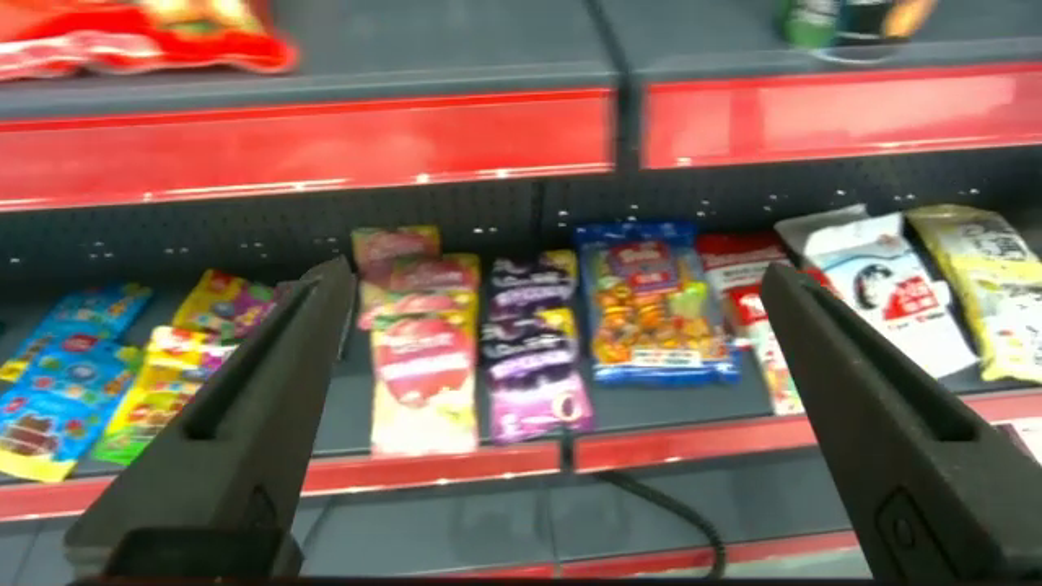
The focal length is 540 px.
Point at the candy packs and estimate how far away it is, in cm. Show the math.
Location: (538, 341)
Opposite edges: (481, 352), (578, 342)
Apparent size = sqrt((578 - 481)**2 + (352 - 342)**2) = 98 px
True size ~ 11.4 cm
Distance from the camera = focal length * true size / apparent size = 540 * 11.4 / 98 = 62.8 cm
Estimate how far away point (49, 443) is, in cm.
55.2
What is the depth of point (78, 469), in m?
0.552
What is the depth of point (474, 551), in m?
0.877
